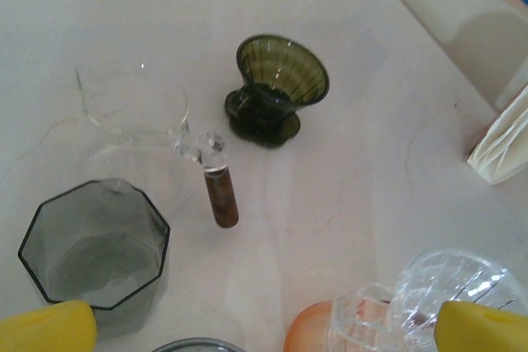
Trimming the image from the bottom edge upward, which of the brown rod-like handle or the grey octagonal tumbler stays visible longer?
=> the brown rod-like handle
If this photo were mirrored horizontally, would the grey octagonal tumbler appear to the left or right of the green dripper?
=> right
Excluding the object nearer the right edge of the view, which one remains, the grey octagonal tumbler or the green dripper?
=> the grey octagonal tumbler
